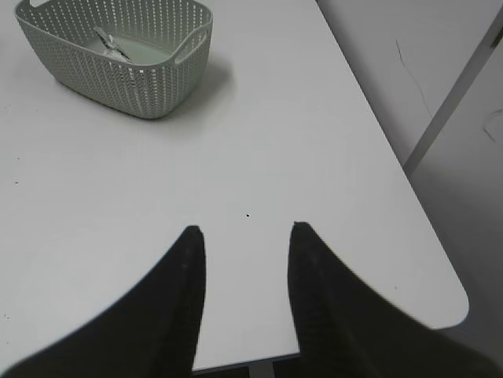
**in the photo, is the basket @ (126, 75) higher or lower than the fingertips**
higher

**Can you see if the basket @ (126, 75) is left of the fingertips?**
yes

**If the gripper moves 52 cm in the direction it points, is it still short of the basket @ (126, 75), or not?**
no

